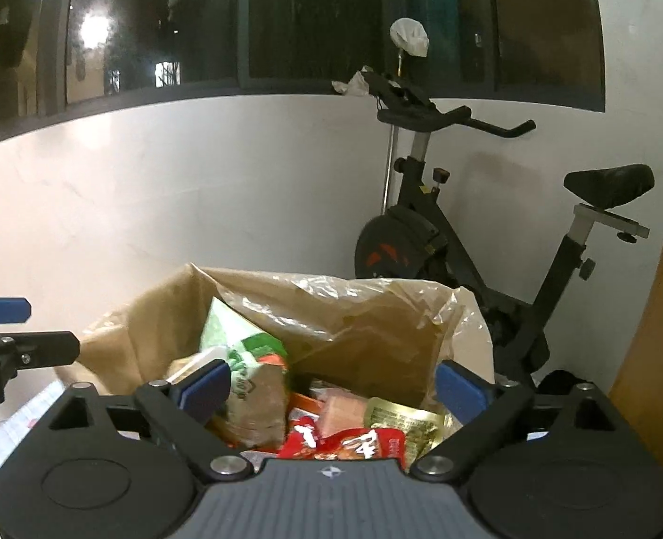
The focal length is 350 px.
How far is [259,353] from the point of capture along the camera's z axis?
0.294 meters

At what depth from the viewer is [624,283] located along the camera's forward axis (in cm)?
82.2

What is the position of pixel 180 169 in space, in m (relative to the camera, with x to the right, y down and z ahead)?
(-0.499, -0.334, 1.065)

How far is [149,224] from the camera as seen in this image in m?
1.052

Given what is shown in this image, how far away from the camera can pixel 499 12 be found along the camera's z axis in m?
1.081

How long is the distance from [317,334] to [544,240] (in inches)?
42.35

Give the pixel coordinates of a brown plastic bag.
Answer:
[334,314]

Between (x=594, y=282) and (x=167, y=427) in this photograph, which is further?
(x=594, y=282)

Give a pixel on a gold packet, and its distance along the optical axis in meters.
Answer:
[405, 420], 0.217 meters

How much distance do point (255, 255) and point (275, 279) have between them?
1.005 metres

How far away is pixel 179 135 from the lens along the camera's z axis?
1031 millimetres

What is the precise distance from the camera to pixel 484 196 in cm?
125.8

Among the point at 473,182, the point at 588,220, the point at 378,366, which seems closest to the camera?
the point at 378,366

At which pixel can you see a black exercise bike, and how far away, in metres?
(450, 241), 1.106 metres

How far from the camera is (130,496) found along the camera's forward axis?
1.64 inches

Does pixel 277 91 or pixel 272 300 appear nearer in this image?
pixel 272 300

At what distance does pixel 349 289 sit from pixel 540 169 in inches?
42.08

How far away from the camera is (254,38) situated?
3.842 ft

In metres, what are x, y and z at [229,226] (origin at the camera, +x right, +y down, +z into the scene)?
(-0.364, -0.154, 1.224)

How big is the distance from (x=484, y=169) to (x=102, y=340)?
4.357 ft
